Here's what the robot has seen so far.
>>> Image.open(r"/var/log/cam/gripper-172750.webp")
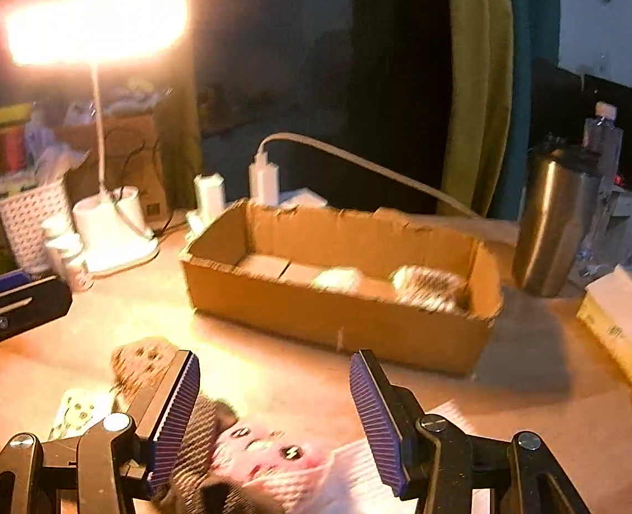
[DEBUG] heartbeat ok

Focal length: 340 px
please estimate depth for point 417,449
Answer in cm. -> I'd estimate 7.1 cm.
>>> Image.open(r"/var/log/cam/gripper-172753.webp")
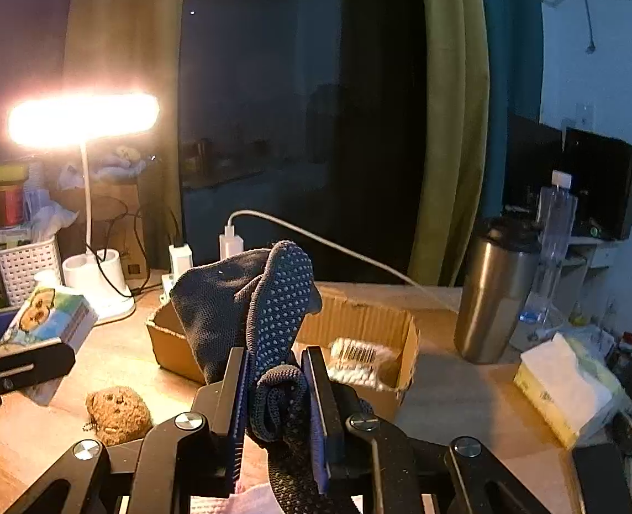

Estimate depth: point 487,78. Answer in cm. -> Roughly 80.8 cm.
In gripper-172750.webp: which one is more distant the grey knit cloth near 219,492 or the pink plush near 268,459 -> The pink plush is deeper.
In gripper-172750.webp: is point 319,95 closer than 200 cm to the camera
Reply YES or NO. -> YES.
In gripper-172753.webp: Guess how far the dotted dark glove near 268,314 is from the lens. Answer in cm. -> 13.1 cm from the camera.
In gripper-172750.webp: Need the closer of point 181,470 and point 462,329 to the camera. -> It looks like point 181,470 is nearer.
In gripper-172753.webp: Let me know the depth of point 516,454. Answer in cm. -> It's about 24.4 cm away.
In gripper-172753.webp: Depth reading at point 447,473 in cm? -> Estimated at 6.4 cm.
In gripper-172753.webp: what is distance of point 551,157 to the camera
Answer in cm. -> It's roughly 126.6 cm from the lens.
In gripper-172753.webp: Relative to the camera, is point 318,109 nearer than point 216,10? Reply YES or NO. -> NO.
